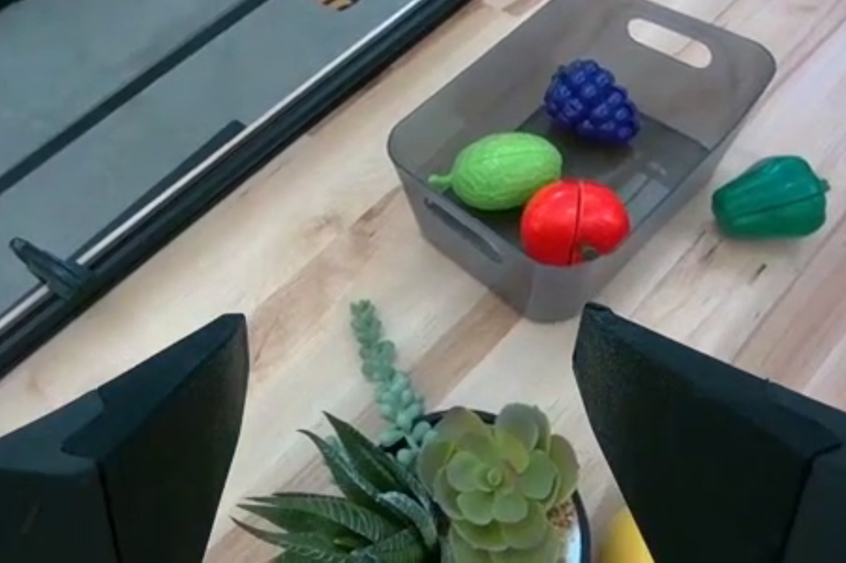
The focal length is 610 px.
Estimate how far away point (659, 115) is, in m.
0.423
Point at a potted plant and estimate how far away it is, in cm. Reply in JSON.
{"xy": [454, 488], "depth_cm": 24.7}
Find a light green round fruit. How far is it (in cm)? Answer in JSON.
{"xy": [509, 162], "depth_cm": 37.1}
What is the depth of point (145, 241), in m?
0.443
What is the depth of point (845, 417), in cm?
6.5
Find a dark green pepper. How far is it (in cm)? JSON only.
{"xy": [768, 205], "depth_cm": 33.6}
